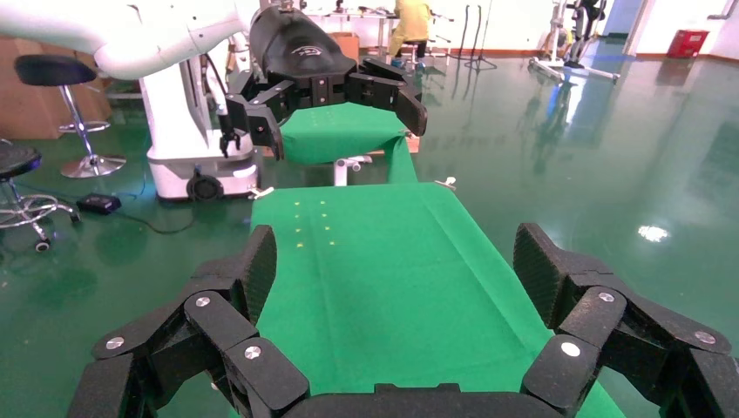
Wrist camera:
Q1. camera to pixel <275, 287> distance pls
A1. 80.3 centimetres

Q2. Which is at less depth: pixel <269, 216> or pixel <355, 347>?
A2. Pixel <355, 347>

Q3. Can you tell me which is farther away, pixel <374, 296> or pixel <489, 360>?
A3. Pixel <374, 296>

Q4. Pixel <450, 374> — depth?
A4. 63.3 centimetres

Q5. Give an estimate of the distance between pixel <269, 216> and pixel <489, 360>.
A5. 66.1 centimetres

Q6. what is distance of pixel <453, 352> to the camera
A6. 66.9 centimetres

Q7. How far off is pixel <450, 374> from pixel <355, 347>?
A7. 16.7 centimetres

